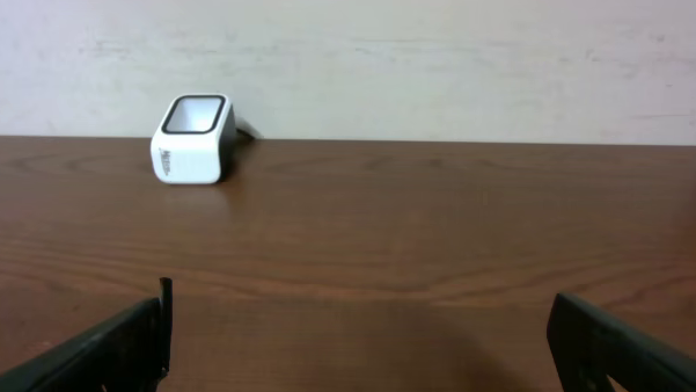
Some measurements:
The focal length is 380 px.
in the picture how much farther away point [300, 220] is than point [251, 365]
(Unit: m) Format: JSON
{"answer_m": 0.154}

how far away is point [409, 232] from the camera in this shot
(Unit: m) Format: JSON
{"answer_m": 0.400}

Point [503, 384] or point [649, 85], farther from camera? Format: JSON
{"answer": "point [649, 85]"}

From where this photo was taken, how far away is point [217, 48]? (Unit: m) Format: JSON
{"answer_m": 0.549}

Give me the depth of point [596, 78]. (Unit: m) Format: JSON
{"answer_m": 0.542}

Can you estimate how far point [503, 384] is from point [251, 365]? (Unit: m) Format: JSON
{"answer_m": 0.175}

